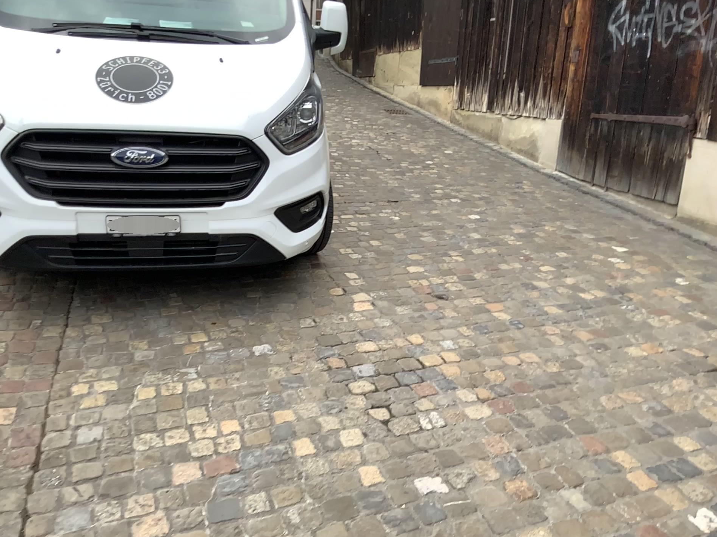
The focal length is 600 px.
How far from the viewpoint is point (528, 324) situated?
3051 millimetres

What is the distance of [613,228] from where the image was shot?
4.79 m

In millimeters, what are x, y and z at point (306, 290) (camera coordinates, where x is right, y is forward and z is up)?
(-284, 3290, -122)

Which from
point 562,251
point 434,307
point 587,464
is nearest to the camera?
point 587,464

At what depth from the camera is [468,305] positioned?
128 inches

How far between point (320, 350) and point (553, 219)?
2.90 meters

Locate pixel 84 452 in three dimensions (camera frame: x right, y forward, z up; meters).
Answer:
(-0.92, 2.01, -0.62)

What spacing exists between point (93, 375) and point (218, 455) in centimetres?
74

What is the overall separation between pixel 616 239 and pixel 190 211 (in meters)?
3.18

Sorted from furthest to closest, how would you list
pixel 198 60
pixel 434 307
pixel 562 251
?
1. pixel 562 251
2. pixel 434 307
3. pixel 198 60

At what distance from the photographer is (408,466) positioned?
2020 millimetres

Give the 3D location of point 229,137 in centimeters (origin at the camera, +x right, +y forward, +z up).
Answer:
(-57, 267, 58)

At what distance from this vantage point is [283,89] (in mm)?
2875

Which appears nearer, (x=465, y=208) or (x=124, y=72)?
(x=124, y=72)

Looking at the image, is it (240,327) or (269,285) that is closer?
(240,327)

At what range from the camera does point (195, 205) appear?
8.98 ft

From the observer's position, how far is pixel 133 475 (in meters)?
1.93

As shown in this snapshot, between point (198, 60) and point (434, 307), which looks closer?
point (198, 60)

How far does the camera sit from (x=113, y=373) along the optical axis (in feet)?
8.06

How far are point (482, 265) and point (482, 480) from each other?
2.00 m

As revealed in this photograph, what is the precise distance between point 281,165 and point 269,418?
120 cm

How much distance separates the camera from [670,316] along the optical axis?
321cm

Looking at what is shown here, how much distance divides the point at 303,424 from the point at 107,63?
5.96ft
